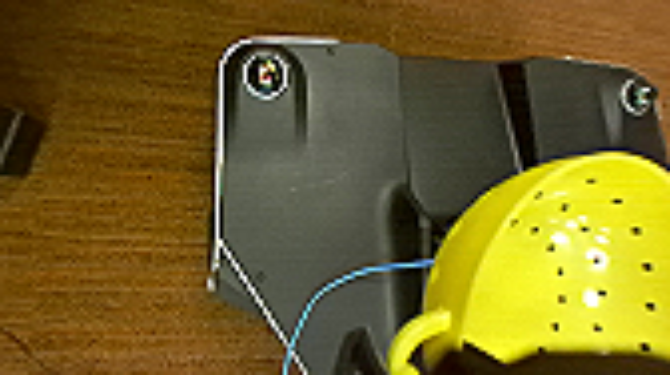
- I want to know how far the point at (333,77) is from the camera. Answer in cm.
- 46.3 centimeters
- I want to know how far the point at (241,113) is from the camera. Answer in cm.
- 43.3 centimeters
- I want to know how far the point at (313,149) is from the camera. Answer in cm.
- 44.3 centimeters
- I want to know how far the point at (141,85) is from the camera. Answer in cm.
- 52.5 centimeters
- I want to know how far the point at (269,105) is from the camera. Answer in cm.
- 44.0 centimeters
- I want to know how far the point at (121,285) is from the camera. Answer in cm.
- 52.2 centimeters
